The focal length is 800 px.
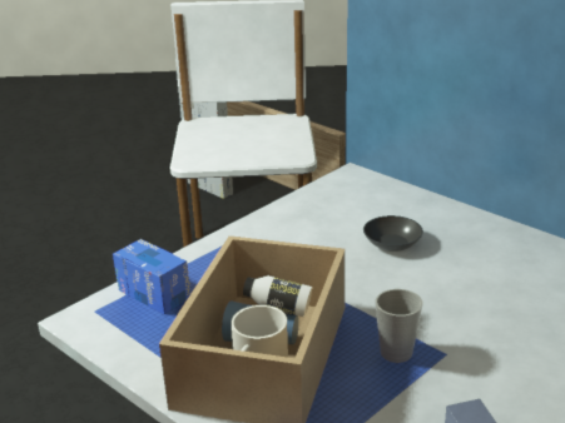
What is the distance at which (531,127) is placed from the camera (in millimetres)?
1497

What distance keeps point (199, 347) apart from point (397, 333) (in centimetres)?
30.4

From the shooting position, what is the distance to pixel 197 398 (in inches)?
44.36

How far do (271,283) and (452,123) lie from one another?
0.610 metres

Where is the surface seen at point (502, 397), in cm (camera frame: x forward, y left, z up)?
(115.1, -32.2, -27.2)

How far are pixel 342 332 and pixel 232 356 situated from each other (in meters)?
0.282

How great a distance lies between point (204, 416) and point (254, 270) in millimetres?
296

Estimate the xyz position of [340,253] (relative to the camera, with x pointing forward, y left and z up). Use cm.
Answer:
(128.7, -9.3, -6.8)

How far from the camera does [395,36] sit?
1.644 meters

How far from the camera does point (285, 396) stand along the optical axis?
1.081 m

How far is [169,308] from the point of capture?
1366 mm

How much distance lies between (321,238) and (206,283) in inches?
15.54

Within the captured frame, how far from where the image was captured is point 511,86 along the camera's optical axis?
58.89 inches

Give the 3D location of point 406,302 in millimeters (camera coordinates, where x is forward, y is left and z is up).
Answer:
(1234, -193, -142)

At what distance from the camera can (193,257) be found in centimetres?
152.2

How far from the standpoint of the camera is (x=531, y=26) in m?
1.423

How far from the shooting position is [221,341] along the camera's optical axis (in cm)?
128.6
